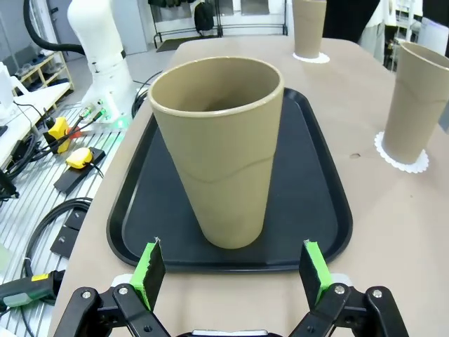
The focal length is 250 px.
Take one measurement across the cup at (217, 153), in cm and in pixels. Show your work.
Actual size ≈ 7.1 cm
Edges: (177, 169), (278, 131)
Size in pixels = √((278 - 177)² + (169 - 131)²) = 108 px
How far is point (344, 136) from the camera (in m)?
0.352
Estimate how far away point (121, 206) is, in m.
0.282
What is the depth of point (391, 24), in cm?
135.5
